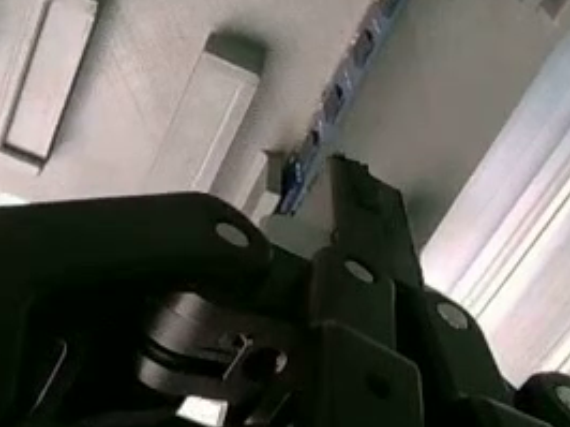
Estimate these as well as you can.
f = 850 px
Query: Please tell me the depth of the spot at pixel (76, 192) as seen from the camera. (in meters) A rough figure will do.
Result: Approximately 0.27 m
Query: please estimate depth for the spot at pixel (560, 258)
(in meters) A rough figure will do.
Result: Approximately 0.28 m
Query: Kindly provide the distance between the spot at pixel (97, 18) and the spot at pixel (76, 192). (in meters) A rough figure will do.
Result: Approximately 0.06 m
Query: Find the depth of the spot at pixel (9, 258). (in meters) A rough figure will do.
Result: Approximately 0.09 m
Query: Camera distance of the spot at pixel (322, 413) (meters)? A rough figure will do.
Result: Approximately 0.09 m
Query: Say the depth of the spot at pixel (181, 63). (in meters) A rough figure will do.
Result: Approximately 0.25 m
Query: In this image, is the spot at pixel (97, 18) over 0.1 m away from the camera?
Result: Yes
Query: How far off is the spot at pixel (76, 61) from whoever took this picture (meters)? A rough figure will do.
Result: Approximately 0.24 m
